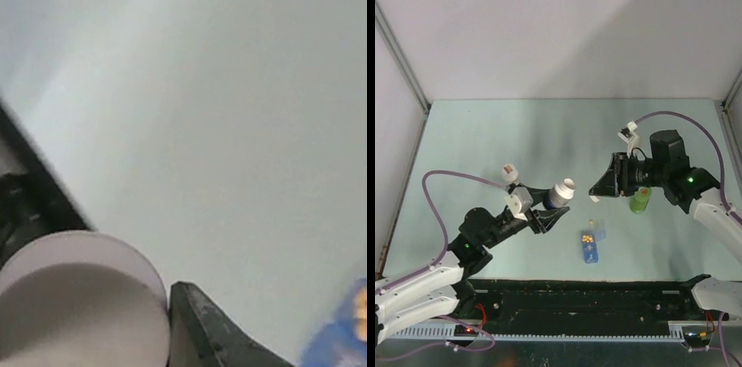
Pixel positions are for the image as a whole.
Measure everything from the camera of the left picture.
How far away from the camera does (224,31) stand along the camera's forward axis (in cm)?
42.4

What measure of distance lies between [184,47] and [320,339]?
19.8 centimetres

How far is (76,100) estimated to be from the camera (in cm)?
49.9

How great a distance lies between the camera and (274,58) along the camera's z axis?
15.78 inches

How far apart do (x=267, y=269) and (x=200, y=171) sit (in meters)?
0.074

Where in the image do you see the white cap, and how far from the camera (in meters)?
(74, 337), 0.134 meters

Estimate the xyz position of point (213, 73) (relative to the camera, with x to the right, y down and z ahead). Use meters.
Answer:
(0.016, -0.066, 0.426)

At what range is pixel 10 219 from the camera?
52.3 centimetres

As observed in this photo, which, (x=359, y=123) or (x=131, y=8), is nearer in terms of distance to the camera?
(x=359, y=123)

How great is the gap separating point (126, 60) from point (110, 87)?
0.073 ft

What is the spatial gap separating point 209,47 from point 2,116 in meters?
0.206

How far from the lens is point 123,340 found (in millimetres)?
135

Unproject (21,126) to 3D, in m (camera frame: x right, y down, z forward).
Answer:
(-0.128, -0.045, 0.537)

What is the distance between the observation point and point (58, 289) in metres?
0.131

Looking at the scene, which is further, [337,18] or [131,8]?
[131,8]

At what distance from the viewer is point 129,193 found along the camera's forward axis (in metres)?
0.461

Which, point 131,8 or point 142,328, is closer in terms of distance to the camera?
point 142,328

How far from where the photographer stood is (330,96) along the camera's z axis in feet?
1.240
